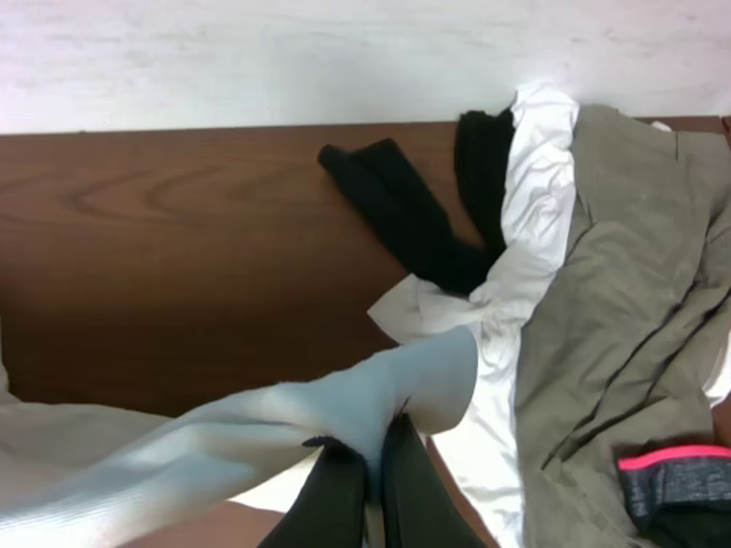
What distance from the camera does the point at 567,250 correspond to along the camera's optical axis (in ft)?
1.769

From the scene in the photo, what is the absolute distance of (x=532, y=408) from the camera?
1.589 feet

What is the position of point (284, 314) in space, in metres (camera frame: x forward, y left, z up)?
(0.550, 0.090, -0.044)

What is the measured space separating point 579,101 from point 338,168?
0.342m

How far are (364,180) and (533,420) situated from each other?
33.3 cm

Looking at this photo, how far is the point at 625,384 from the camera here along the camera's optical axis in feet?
1.555

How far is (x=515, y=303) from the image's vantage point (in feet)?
1.687

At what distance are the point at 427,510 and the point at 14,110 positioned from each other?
0.736 m

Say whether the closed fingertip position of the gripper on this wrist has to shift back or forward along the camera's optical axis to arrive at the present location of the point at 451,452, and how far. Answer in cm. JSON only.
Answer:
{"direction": "forward", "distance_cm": 39.2}

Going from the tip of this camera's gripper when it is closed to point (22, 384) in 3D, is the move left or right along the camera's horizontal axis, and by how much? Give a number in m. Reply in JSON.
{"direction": "left", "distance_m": 0.353}

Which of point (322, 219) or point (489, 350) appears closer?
point (489, 350)

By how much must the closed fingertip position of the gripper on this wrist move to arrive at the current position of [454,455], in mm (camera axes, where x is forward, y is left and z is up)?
(391, -86, -145)

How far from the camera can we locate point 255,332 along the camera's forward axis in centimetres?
54.0

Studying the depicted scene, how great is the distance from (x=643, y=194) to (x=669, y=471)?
314mm

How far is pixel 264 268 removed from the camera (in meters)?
0.573

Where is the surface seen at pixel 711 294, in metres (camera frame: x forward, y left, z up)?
(0.514, -0.369, -0.022)

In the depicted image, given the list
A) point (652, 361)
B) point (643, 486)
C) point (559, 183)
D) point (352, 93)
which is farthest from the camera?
point (352, 93)

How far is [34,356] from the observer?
52.2 cm

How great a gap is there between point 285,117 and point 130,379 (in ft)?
1.220

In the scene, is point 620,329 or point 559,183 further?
point 559,183

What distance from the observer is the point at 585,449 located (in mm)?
446

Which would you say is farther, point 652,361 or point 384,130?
point 384,130

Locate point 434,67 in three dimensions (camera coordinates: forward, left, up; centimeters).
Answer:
(59.4, -8.4, 25.0)

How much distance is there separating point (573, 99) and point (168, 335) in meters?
0.590

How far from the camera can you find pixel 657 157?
61.4 centimetres

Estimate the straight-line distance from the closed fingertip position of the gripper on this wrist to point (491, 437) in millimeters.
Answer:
431

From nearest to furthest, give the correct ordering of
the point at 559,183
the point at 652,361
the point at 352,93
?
1. the point at 652,361
2. the point at 559,183
3. the point at 352,93
